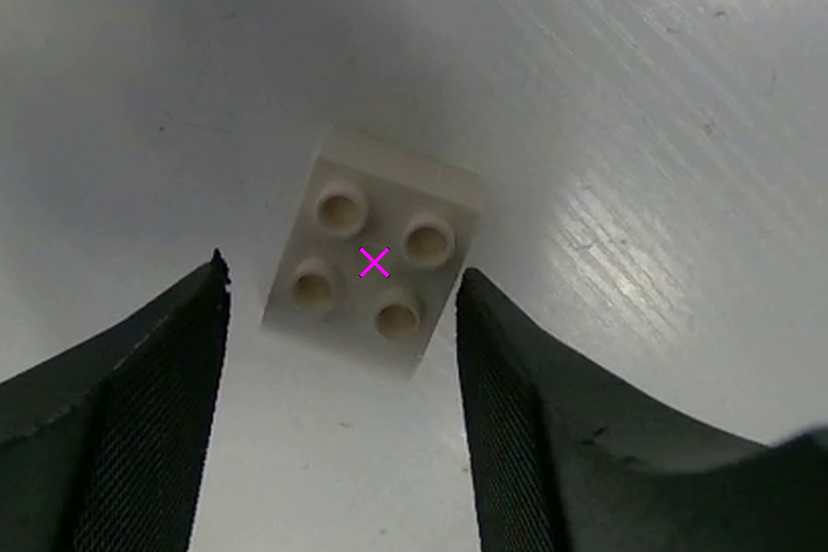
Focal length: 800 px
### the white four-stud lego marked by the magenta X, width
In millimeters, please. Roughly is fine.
31 mm.

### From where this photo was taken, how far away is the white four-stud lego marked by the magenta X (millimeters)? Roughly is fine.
143 mm.

